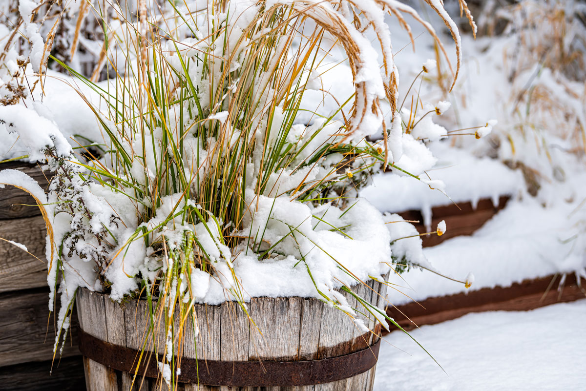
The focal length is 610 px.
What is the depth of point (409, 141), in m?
1.314
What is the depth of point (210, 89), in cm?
113.8
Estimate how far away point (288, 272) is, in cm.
113.5
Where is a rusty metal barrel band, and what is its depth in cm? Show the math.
Location: (234, 367)
Opposite edges: (81, 353), (374, 364)
Size in the image = sqrt((374 - 81)^2 + (364 - 353)^2) = 293 px
True size: about 56.0 cm
Depth = focal length * true size / size in the image = 610 * 56.0 / 293 = 116.6 cm
